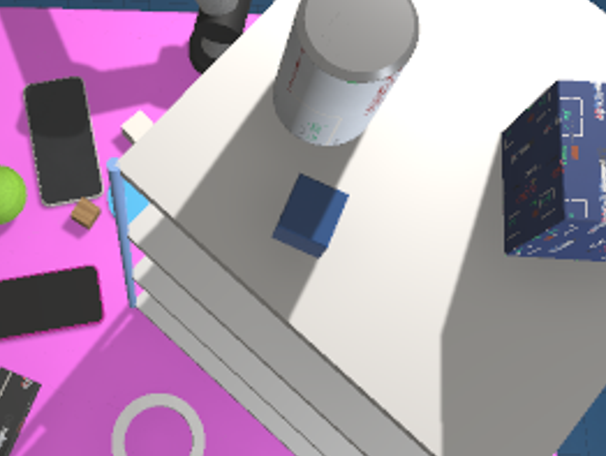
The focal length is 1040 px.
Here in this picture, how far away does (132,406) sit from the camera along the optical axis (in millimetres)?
1160

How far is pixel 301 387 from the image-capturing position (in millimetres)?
813

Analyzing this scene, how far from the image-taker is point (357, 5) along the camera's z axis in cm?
54.4

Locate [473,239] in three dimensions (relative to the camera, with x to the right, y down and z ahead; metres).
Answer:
(0.104, 0.006, 0.653)

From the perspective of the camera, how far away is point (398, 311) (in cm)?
63.7

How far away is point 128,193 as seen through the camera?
1.230 metres

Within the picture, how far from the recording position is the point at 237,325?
0.816 metres

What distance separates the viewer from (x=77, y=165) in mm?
1224

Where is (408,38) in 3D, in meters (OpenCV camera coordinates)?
(0.055, -0.099, 0.543)

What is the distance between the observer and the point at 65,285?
1.192m

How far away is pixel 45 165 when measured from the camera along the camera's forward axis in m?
1.219
